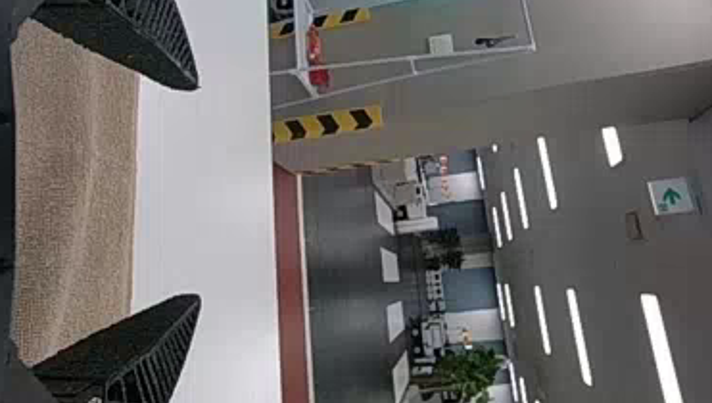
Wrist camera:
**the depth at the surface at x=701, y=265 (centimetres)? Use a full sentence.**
Measured from the camera, the surface at x=701, y=265 is 273.4 centimetres away.

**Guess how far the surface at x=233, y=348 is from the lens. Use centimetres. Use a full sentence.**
Seen from the camera, the surface at x=233, y=348 lies at a depth of 47.3 centimetres.

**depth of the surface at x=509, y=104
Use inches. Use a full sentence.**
The distance between the lens and the surface at x=509, y=104 is 86.7 inches.

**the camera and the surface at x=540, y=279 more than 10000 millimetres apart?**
Nope.

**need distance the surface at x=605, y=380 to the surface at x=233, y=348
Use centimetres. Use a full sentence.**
The Euclidean distance from the surface at x=605, y=380 to the surface at x=233, y=348 measures 583.8 centimetres.

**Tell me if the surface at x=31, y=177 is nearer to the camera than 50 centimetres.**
Yep.

